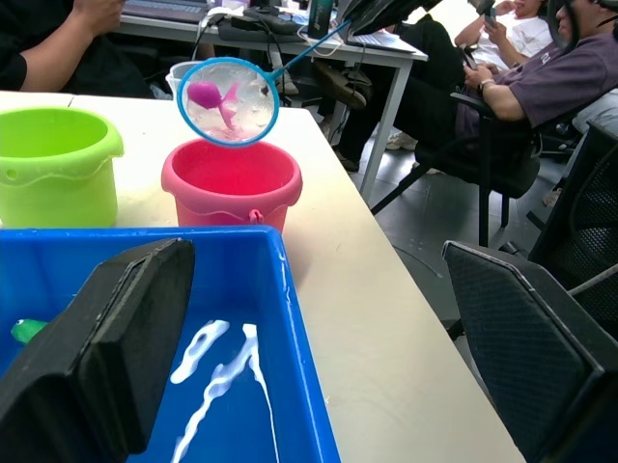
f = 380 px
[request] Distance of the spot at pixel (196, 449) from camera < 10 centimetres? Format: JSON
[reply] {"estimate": false}
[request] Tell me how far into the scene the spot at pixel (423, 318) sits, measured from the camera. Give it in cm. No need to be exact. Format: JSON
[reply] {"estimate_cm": 33}
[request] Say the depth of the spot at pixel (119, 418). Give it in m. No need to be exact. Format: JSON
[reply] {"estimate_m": 0.06}
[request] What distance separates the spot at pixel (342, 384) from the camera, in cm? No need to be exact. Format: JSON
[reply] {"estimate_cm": 26}
